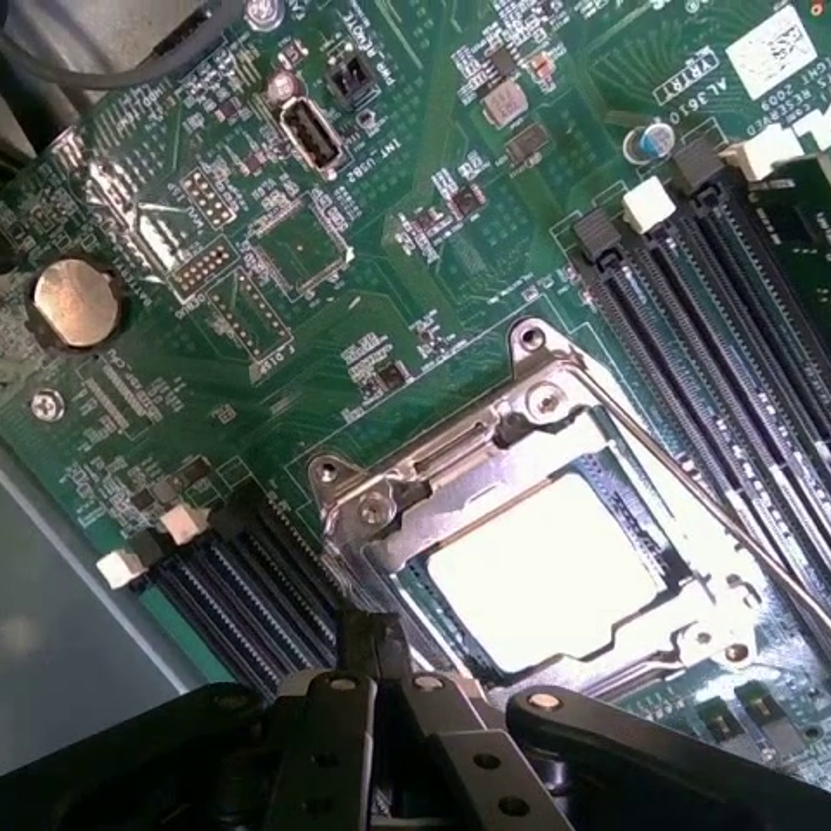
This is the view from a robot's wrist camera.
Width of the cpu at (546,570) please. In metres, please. 0.042 m
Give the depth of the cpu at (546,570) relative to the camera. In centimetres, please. 15.8 cm
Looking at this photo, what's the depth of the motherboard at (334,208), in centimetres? 14.8 cm
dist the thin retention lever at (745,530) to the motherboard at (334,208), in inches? 4.7 in
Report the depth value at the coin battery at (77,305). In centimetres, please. 15.5 cm
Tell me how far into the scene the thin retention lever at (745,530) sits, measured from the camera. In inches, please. 6.1 in
